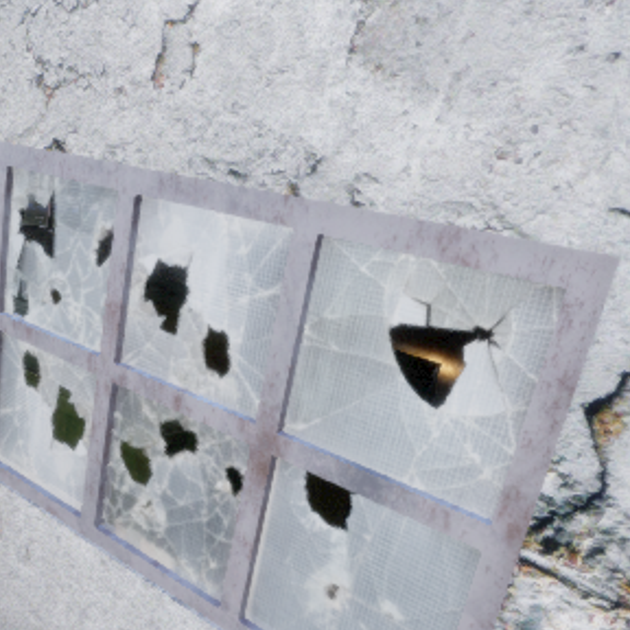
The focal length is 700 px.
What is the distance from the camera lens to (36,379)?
6497 millimetres

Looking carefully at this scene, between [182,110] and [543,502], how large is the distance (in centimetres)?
266

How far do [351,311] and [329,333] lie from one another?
3.73 meters

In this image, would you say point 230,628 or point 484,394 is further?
point 484,394

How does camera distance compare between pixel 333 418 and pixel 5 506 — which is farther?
pixel 333 418

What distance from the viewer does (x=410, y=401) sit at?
1013 centimetres

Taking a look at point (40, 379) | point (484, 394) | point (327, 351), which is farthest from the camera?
point (484, 394)

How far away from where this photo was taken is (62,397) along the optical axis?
630cm

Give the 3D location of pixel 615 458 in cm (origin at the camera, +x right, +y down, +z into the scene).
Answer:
(113, 57, 282)

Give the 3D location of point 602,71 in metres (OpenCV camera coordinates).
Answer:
(1.01, -0.85, 2.83)

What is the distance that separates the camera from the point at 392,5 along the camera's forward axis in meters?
3.24

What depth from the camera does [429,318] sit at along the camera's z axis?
14.3m

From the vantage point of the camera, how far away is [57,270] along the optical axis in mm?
21050

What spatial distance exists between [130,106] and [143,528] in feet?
11.6

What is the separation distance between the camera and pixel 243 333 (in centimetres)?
1013

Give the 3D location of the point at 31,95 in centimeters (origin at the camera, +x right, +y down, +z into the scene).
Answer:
(-186, -141, 455)

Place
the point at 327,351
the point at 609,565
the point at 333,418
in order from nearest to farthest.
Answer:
the point at 609,565 < the point at 333,418 < the point at 327,351

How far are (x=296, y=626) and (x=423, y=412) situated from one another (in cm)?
381

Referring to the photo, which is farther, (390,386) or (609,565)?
(390,386)

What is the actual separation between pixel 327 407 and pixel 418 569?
314 cm

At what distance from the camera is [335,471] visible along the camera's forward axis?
3.50 meters

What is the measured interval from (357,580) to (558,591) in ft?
24.1

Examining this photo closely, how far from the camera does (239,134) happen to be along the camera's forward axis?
3.69 meters
